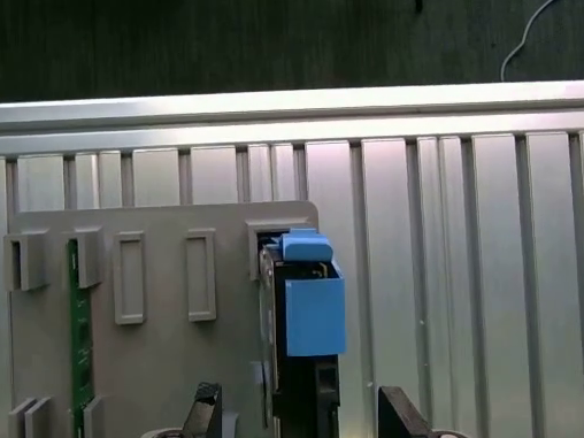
Question: How much is the distance from the disk at (309, 304) to the surface at (402, 47)?
[1] 211.9 cm
[2] 112.1 cm
Answer: [2] 112.1 cm

Question: What's the depth of the disk at (309, 304) in this frame?
[1] 15.7 cm
[2] 31.1 cm
Answer: [1] 15.7 cm

Question: How far does the camera sit from the green memory stick at (82, 328)?
[1] 57.5 cm
[2] 28.2 cm
[3] 13.8 cm
[4] 6.8 cm
Answer: [2] 28.2 cm

Question: Please compute the straight-line distance between the surface at (20, 181) and the green memory stick at (82, 328).
[1] 11.0 cm
[2] 6.0 cm
Answer: [1] 11.0 cm

